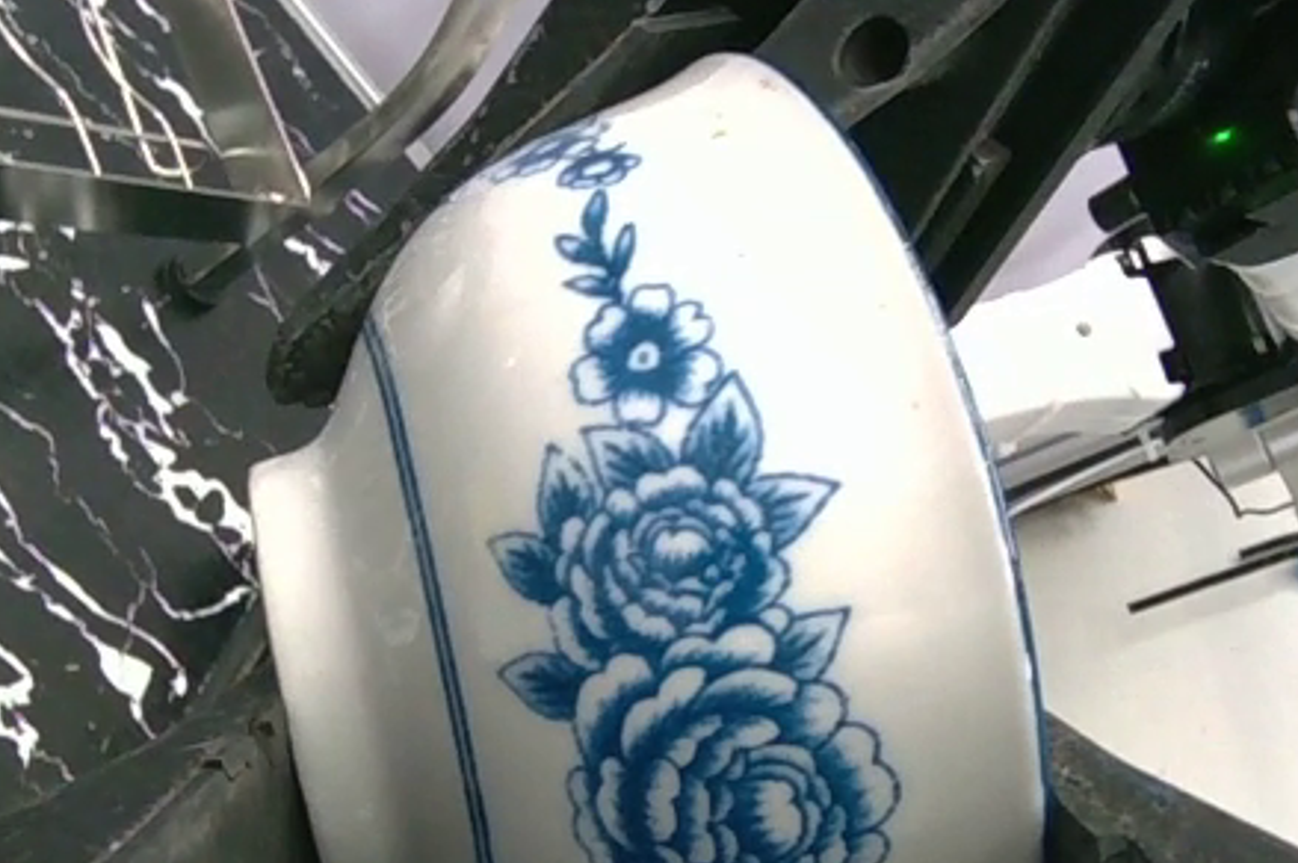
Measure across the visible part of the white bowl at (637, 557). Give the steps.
Actual size ≈ 6.3 cm
Edges: (284, 684), (1009, 539)
Size in pixels = √((1009 − 284)² + (684 − 539)²) = 739 px
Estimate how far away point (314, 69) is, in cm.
62.4
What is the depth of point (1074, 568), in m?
3.031
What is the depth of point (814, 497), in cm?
9.8
